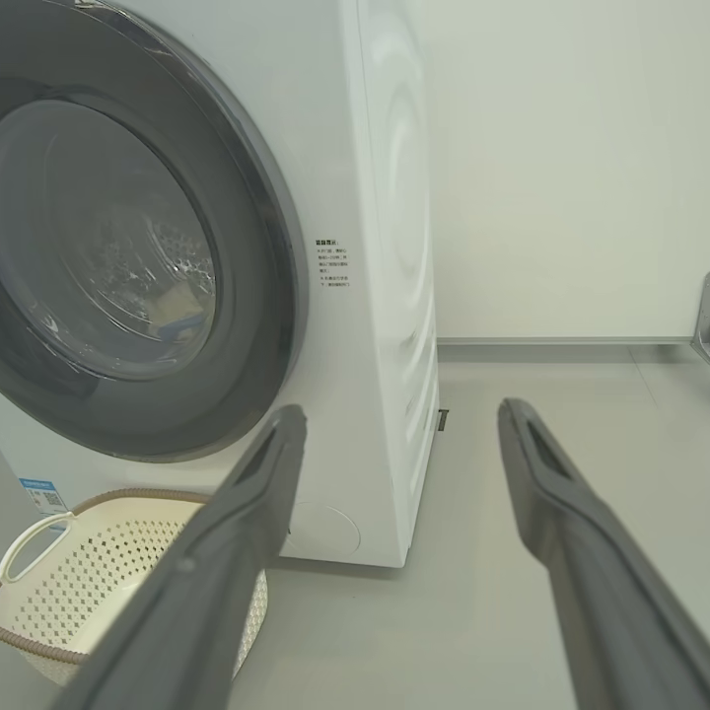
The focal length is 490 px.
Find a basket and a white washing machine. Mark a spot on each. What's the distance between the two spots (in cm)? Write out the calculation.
Basket: at (47, 609), depth ≈ 58.7 cm
White washing machine: at (140, 161), depth ≈ 46.5 cm
Difference across the image ≈ 53.4 cm
Depth difference = 58.7 - 46.5 = 12.2 cm
Distance = √(difference across the image² + depth difference²) = √(53.4² + 12.2²) = 54.8 cm
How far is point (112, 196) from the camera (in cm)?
50.9
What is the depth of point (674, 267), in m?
1.068
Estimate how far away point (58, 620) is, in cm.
59.8
